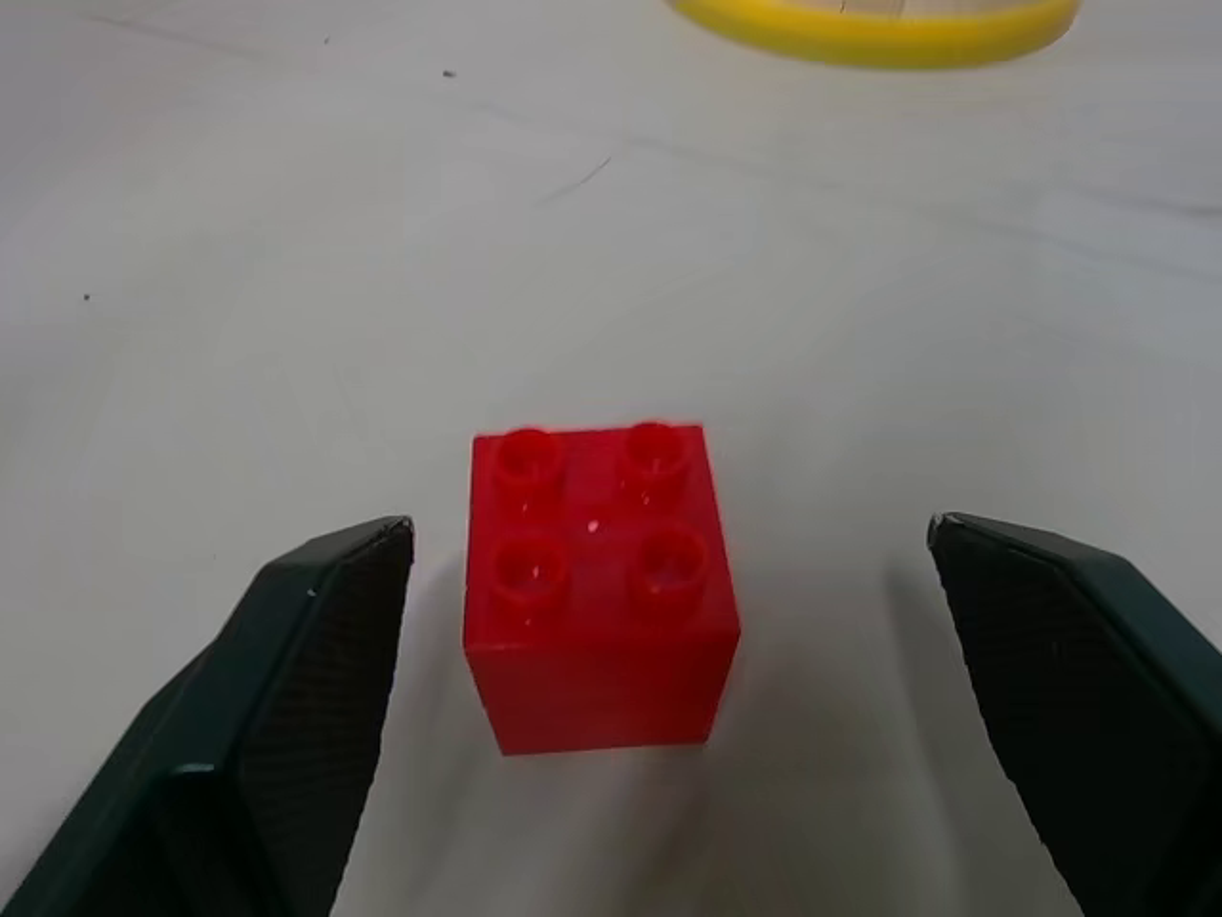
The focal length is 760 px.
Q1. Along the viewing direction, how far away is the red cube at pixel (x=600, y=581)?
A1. 8.4 cm

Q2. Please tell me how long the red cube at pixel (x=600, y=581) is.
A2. 4.2 cm

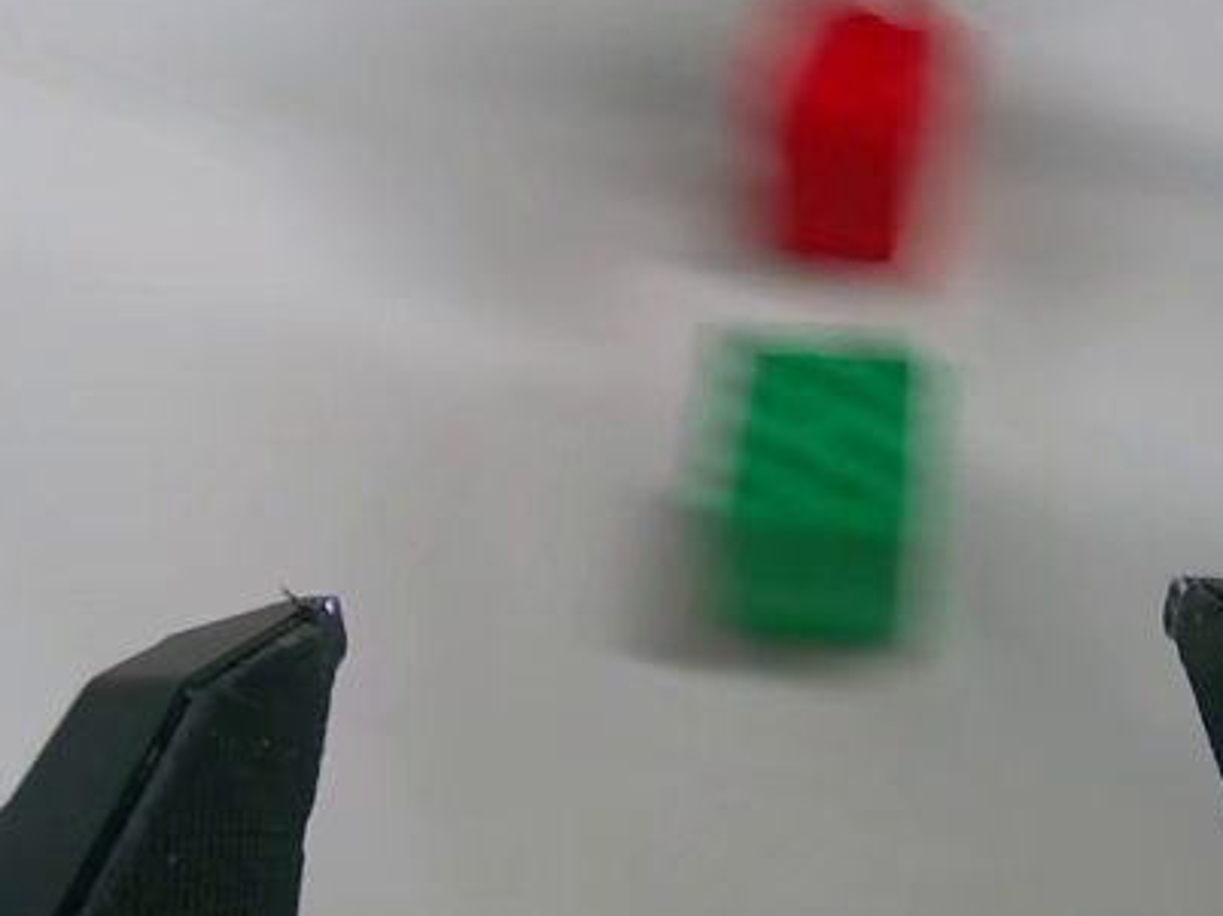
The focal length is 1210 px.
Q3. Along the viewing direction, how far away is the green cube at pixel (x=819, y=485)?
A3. 16.0 cm

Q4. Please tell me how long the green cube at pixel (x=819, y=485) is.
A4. 4.4 cm

